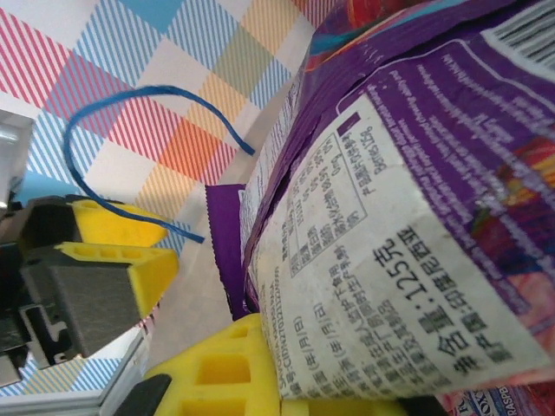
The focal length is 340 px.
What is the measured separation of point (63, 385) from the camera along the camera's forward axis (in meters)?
0.69

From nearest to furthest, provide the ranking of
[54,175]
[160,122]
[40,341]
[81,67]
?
[40,341] < [81,67] < [54,175] < [160,122]

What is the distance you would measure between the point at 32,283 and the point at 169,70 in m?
0.43

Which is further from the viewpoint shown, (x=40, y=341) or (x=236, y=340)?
(x=40, y=341)

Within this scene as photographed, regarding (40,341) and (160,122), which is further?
(160,122)

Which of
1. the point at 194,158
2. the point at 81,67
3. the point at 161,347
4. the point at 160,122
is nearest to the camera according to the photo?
the point at 161,347

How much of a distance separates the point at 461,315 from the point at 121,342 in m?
0.81

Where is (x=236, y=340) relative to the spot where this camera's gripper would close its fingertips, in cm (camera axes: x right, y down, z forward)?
(-1.0, -0.5, -1.6)

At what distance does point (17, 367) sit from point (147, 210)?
1.467 ft

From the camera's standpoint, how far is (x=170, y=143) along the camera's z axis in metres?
0.57

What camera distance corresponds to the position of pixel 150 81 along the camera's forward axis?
0.51m

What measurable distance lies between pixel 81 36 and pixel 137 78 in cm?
8.4

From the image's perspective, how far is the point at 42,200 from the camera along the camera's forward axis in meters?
0.22

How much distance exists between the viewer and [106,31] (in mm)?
449

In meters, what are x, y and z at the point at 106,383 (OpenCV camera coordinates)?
(-0.371, 0.387, 0.748)

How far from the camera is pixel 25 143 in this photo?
17.6 cm

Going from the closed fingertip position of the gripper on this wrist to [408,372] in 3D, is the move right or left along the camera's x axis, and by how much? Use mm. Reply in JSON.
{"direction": "right", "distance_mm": 18}

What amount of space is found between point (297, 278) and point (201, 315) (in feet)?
0.70

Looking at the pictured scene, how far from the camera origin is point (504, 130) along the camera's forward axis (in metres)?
0.04

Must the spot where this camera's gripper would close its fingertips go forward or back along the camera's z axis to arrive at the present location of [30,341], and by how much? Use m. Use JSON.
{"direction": "forward", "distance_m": 0.080}

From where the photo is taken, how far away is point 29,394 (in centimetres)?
65.1

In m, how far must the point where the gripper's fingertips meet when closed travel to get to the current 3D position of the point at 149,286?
0.12

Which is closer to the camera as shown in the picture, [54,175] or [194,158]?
[54,175]

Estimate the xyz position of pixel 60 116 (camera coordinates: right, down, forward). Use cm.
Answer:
(-29.3, -12.8, 46.4)

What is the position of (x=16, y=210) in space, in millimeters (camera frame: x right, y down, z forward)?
(-165, 1, 217)

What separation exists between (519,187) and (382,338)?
2.7 cm

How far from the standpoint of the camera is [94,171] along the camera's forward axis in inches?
20.60
